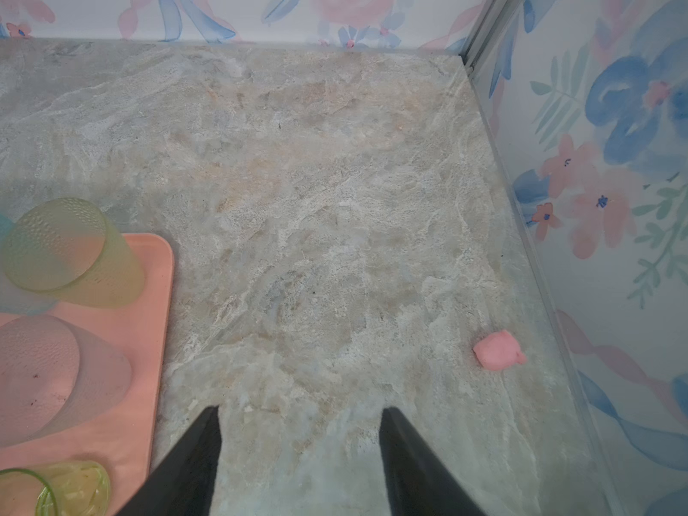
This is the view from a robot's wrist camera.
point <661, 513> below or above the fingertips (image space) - below
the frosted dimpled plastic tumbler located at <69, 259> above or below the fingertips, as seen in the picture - above
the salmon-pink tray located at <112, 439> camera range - 26 centimeters
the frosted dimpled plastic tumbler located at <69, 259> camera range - 23 centimeters
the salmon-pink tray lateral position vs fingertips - 17 centimeters to the left
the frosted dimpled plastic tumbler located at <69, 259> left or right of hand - left
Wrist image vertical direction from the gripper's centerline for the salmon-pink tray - down
